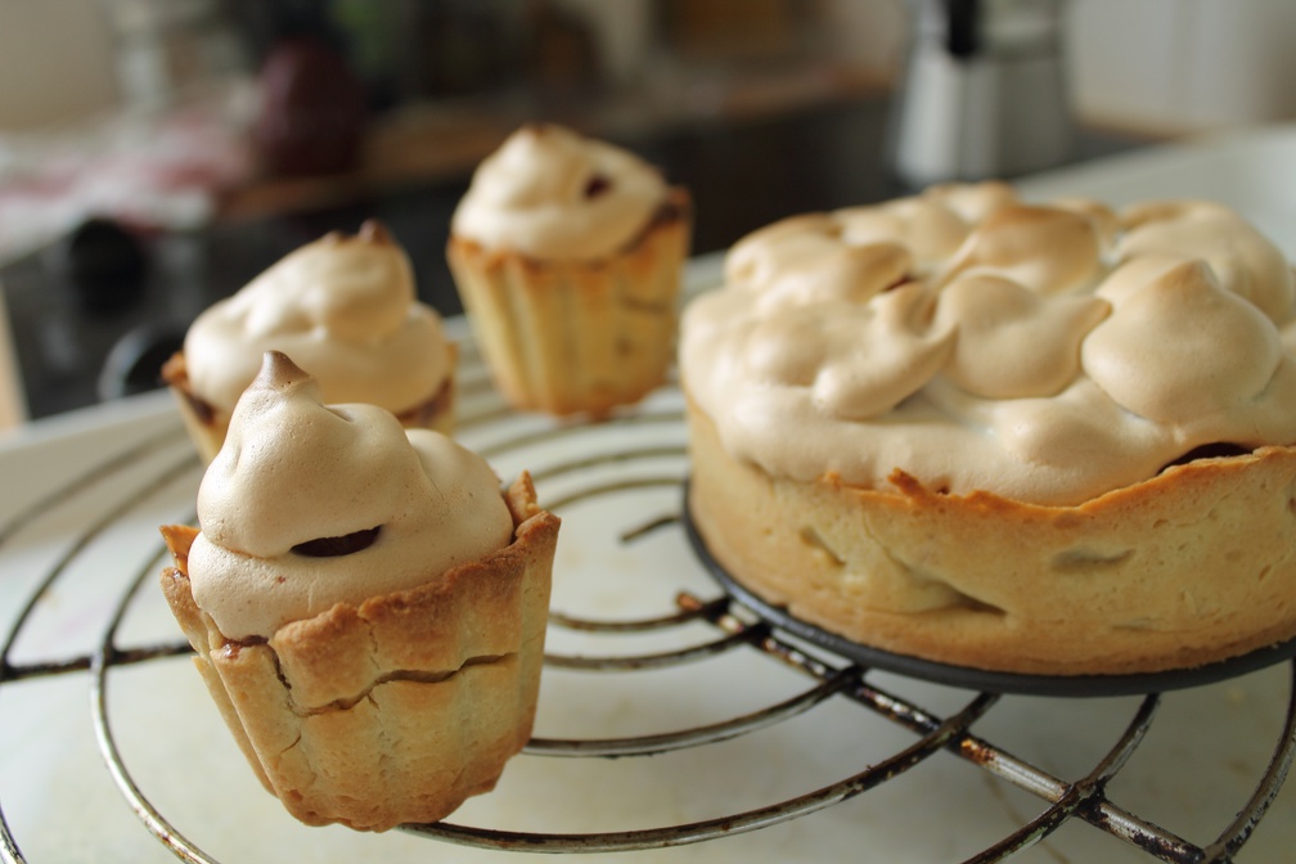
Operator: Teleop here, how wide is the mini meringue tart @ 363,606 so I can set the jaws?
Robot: Approximately 0.068 meters.
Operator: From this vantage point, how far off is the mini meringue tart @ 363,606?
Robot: About 0.315 meters from the camera.
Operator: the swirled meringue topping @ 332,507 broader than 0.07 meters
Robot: No.
